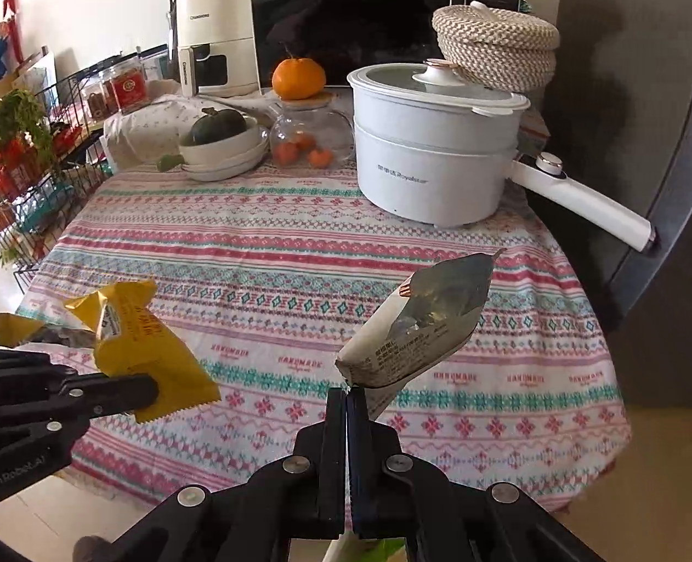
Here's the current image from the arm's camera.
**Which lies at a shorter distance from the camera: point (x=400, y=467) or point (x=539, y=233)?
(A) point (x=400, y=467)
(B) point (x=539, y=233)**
A

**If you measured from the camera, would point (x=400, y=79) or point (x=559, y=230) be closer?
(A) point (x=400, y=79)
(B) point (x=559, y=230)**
A

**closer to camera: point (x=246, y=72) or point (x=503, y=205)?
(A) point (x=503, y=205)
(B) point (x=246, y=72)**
A

